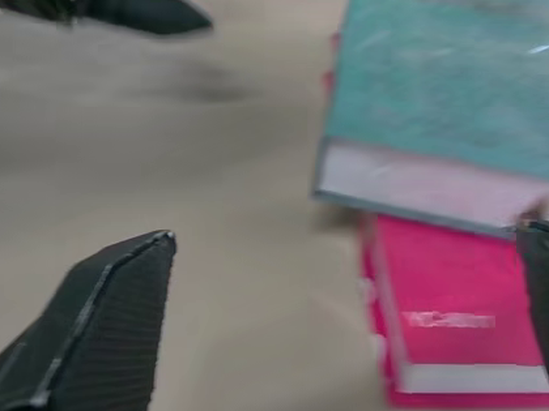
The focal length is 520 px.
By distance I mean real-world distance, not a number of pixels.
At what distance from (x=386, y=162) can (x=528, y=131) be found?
6.4 cm

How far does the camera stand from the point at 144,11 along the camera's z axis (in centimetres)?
25.5

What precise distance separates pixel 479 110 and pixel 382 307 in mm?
90

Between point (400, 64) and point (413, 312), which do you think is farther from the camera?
point (400, 64)

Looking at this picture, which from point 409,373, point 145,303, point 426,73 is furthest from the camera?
point 426,73

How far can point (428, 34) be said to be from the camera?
0.836 feet

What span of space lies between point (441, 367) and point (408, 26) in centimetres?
17.4

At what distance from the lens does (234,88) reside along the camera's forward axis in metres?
0.297

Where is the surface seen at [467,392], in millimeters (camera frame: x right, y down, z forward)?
(65, 62, 173)

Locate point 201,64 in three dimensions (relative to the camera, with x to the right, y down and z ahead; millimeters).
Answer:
(-44, -86, 309)

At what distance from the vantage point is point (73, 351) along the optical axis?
0.065 m

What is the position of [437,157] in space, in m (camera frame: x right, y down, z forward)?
(0.058, -0.017, 0.180)

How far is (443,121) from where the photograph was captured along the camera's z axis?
7.76 inches

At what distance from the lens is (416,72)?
224mm

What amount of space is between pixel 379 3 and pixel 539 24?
0.098 m

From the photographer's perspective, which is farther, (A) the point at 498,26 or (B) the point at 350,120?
(A) the point at 498,26

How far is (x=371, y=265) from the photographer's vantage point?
205 mm

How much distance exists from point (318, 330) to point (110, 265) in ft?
0.414

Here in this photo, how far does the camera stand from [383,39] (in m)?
0.244

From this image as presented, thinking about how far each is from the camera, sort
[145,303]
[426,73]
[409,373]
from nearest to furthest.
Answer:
[145,303]
[409,373]
[426,73]

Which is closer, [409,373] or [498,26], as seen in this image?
[409,373]

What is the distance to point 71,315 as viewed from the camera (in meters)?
0.069
